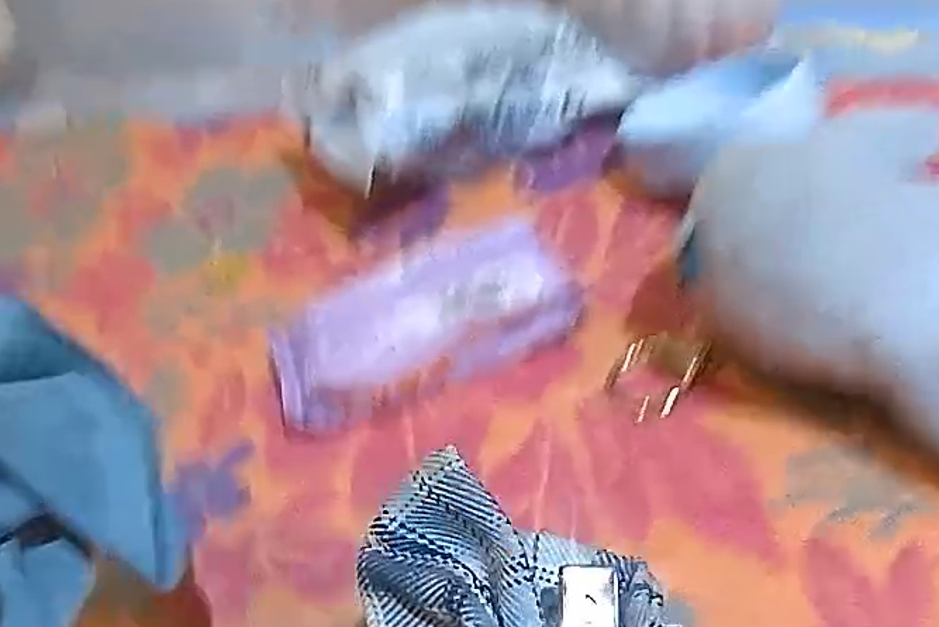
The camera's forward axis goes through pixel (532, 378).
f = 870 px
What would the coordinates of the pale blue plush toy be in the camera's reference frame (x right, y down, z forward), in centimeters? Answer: [7.9, -3.0, 17.9]
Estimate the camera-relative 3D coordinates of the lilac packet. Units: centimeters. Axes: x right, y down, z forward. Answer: [-3.1, -2.8, 22.3]
